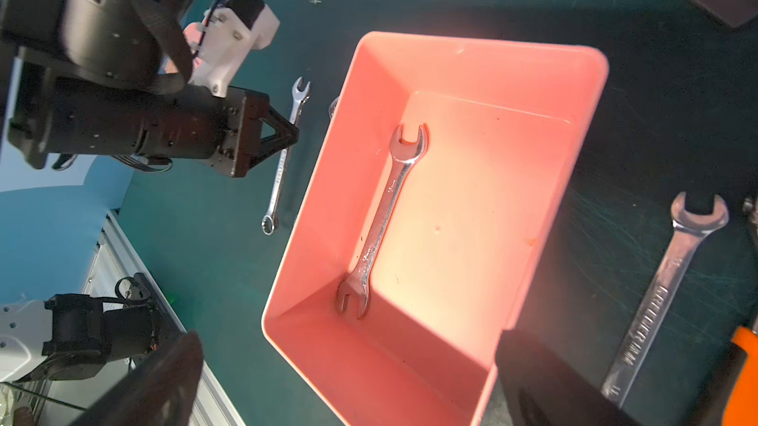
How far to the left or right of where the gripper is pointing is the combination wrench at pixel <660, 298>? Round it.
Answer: right by 7 in
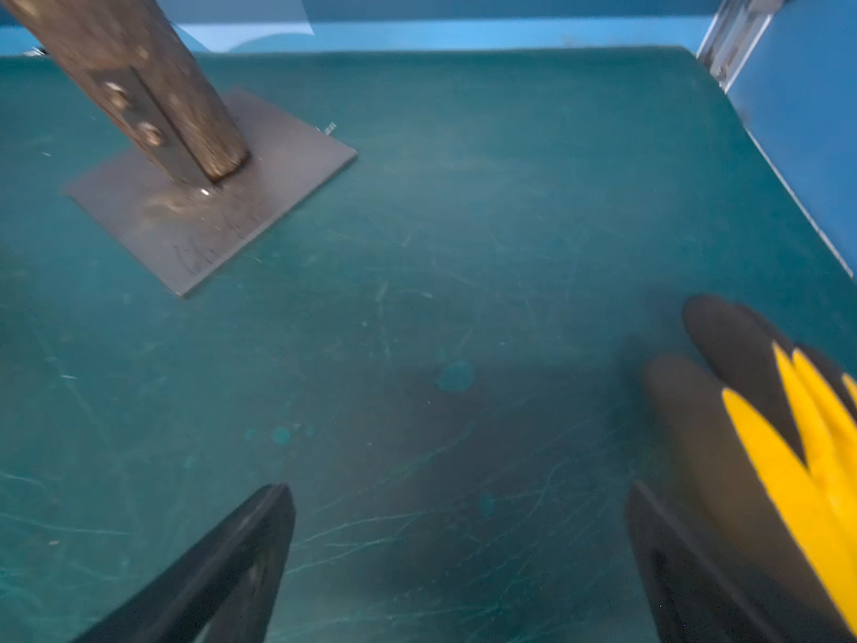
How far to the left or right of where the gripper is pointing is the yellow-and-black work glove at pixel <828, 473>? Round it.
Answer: right by 5 in
